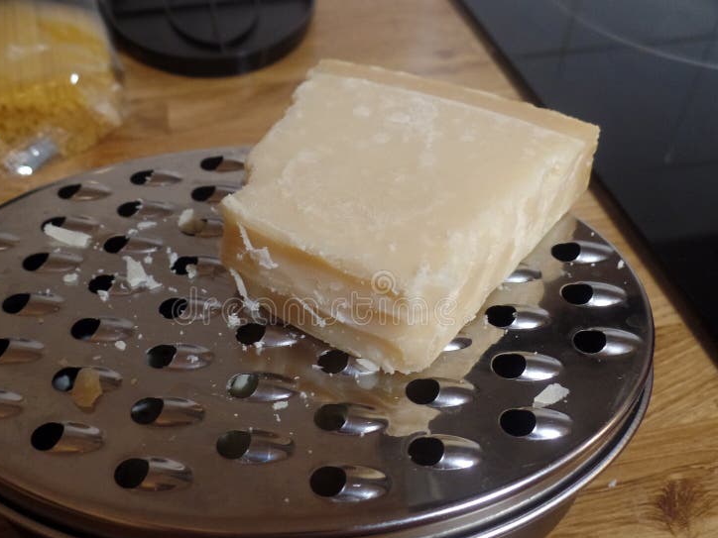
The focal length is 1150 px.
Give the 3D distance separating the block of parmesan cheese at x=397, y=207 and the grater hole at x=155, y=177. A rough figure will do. ~8 cm
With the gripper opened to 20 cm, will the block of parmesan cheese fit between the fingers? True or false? True.
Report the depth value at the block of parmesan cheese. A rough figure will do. Approximately 26 cm.
